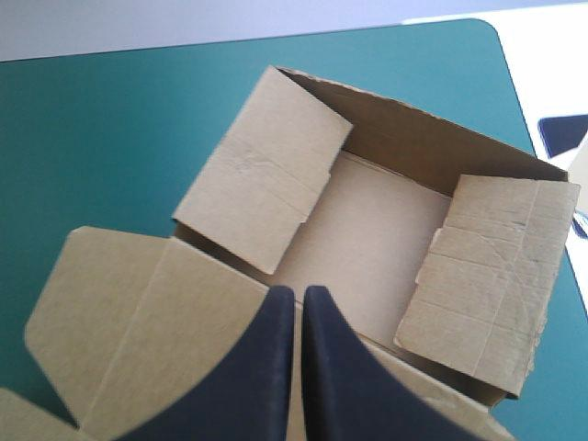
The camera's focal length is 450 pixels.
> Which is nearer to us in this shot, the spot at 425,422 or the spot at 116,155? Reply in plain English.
It looks like the spot at 425,422 is nearer.
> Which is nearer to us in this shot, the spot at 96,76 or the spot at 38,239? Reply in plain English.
It looks like the spot at 38,239 is nearer.
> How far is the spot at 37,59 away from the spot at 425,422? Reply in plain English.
Looks like 698 millimeters.
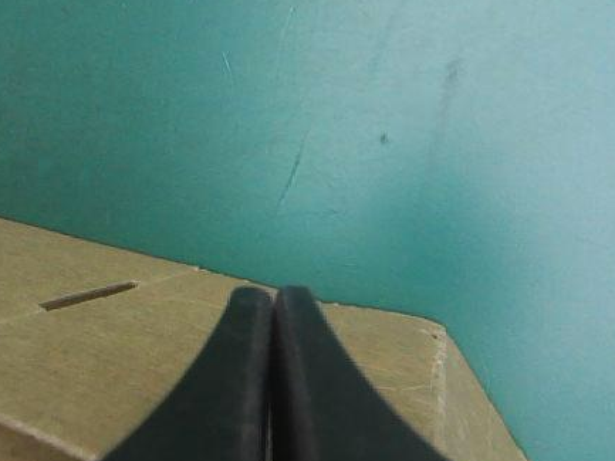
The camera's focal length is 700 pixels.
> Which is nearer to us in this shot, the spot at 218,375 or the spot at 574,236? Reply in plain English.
It looks like the spot at 218,375 is nearer.
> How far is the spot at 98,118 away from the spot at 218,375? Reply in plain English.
Looks like 243 millimeters.
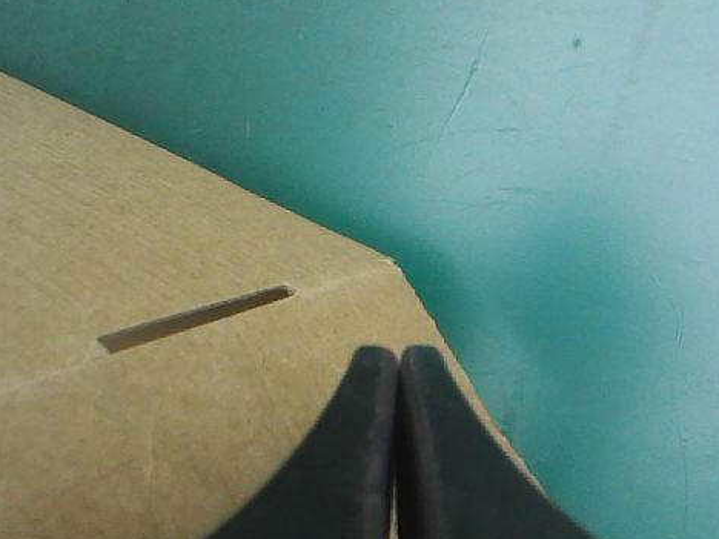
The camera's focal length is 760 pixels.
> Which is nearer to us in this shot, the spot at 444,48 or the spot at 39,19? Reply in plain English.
It looks like the spot at 444,48 is nearer.
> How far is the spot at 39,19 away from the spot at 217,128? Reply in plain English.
Looks like 92 millimeters.
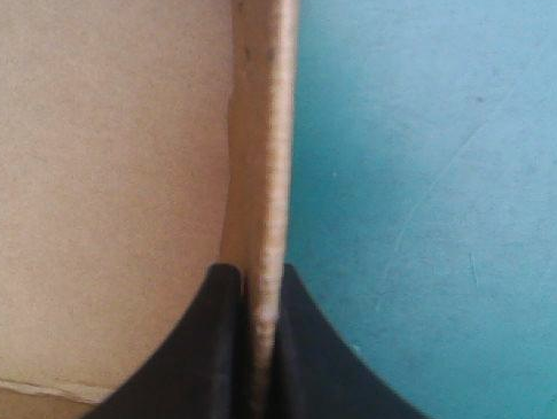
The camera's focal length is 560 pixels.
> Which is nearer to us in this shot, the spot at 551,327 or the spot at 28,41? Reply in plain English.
It looks like the spot at 28,41 is nearer.
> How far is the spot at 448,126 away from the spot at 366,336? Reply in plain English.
Looks like 78 millimeters.
